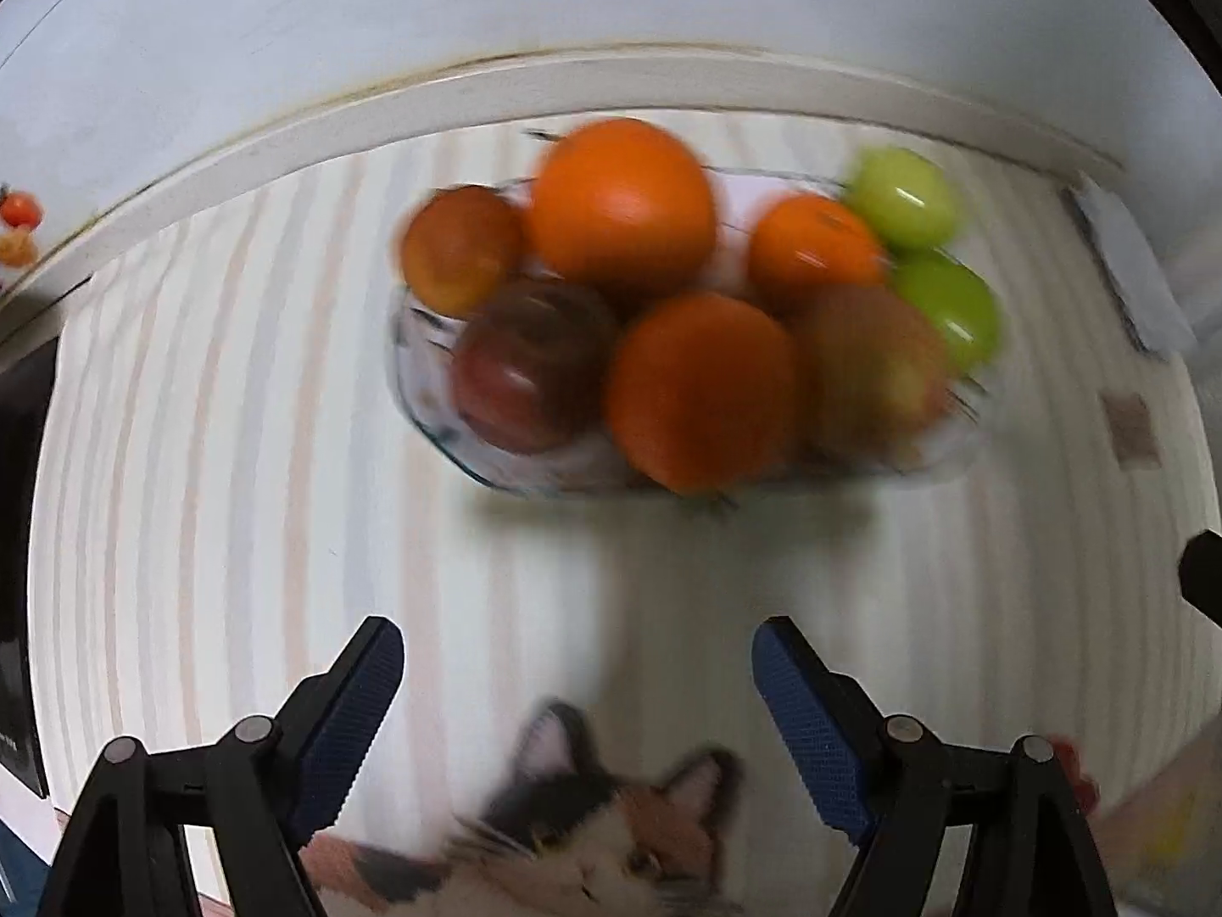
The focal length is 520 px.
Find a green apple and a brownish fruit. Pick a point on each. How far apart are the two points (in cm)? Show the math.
Green apple: pixel (899, 192), depth ≈ 16.6 cm
Brownish fruit: pixel (531, 356), depth ≈ 15.8 cm
Gap in the image plane ≈ 17.4 cm
Depth gap = 16.6 − 15.8 = 0.8 cm
Straight-line distance = √(gap in the image plane² + depth gap²) = √(17.4² + 0.8²) = 17.4 cm
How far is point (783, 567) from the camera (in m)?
0.197
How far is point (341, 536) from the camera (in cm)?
21.4
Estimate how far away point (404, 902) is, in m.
0.170
